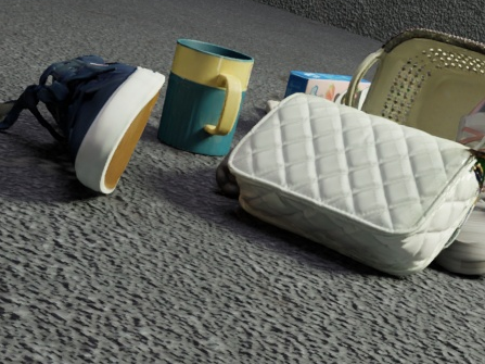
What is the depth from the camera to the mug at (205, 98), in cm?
103.8
